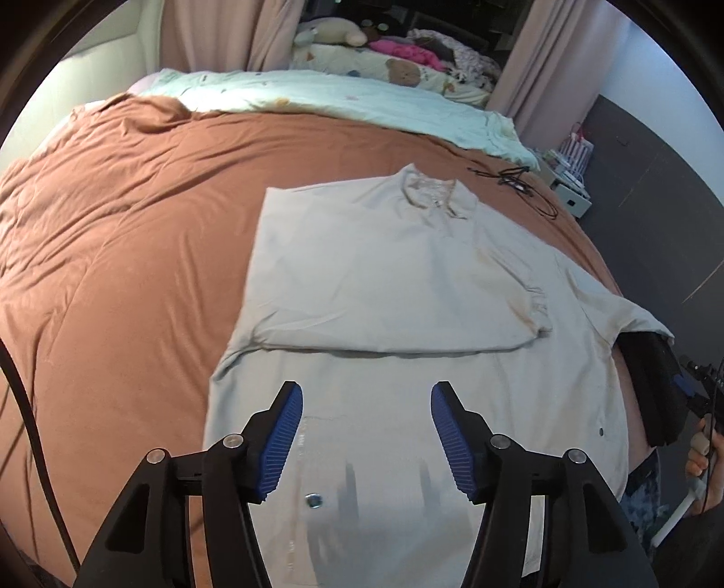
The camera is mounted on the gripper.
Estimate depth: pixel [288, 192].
Around 420mm.

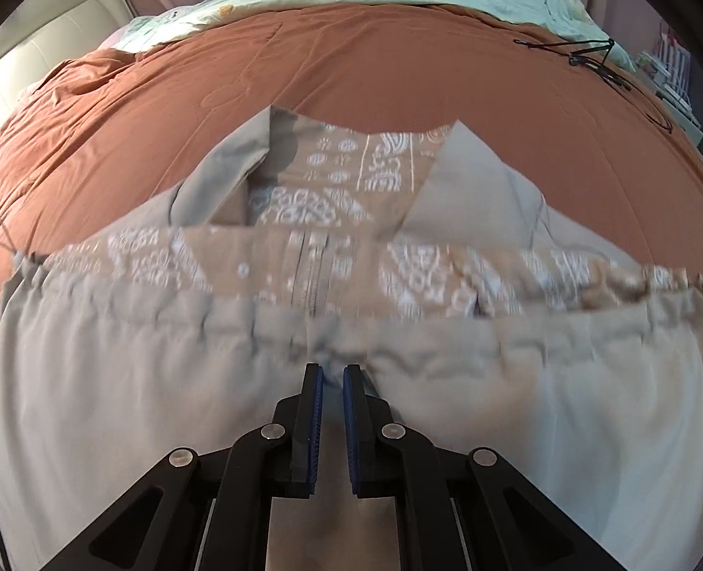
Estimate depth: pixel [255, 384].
Around 125mm.

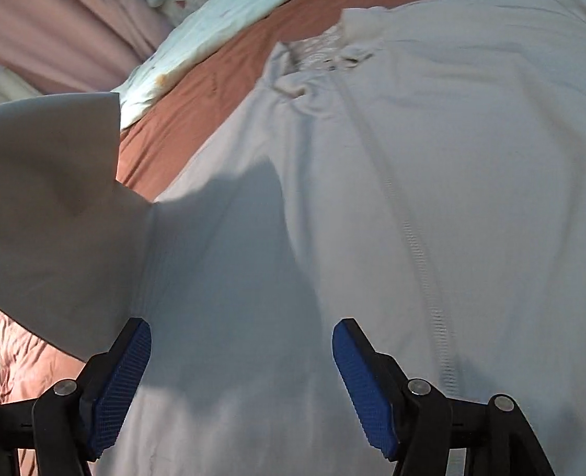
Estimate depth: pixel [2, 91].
Around 917mm.

